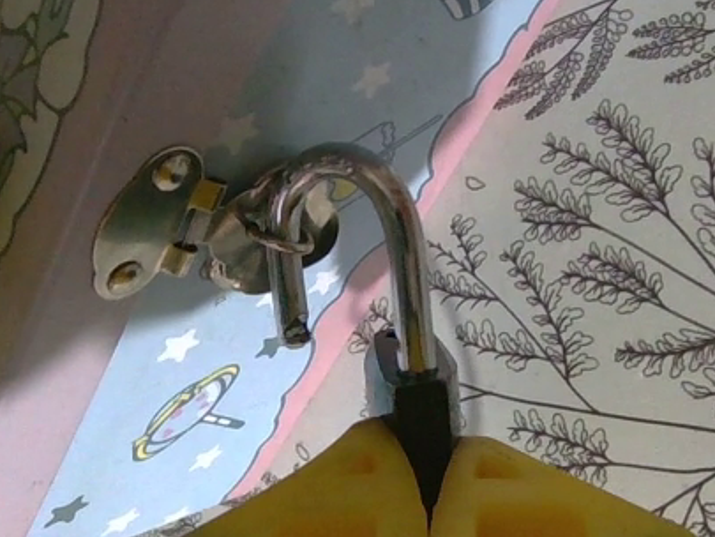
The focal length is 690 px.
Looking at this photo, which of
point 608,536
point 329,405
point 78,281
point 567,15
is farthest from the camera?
point 329,405

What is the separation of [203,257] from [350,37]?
0.04m

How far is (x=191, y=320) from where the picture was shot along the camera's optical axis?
0.370 ft

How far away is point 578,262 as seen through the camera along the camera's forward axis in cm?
11.9

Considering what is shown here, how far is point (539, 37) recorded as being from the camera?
122 millimetres

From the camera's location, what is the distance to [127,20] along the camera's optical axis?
77mm

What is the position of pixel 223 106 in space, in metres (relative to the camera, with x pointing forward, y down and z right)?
(0.089, -0.021, -0.017)

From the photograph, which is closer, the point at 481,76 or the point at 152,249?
the point at 152,249

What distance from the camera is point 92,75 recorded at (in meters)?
0.08

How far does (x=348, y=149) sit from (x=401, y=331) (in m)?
0.03

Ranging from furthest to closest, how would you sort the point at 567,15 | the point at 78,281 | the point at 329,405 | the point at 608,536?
the point at 329,405 > the point at 567,15 > the point at 78,281 > the point at 608,536

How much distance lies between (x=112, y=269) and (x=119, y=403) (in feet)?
0.09

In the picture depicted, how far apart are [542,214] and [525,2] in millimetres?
38

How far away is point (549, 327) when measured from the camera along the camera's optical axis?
0.402 ft

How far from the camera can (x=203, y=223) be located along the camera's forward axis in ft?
0.32

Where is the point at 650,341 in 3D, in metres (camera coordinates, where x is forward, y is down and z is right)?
(0.111, 0.012, 0.048)

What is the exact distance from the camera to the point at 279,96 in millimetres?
95

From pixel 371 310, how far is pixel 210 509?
0.208 feet

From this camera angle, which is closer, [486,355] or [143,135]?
[143,135]

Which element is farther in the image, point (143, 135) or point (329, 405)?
point (329, 405)

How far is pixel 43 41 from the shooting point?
8.7 cm

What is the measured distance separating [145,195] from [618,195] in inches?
2.97

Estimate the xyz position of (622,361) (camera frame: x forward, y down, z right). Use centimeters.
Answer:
(11.5, 1.6, 4.5)
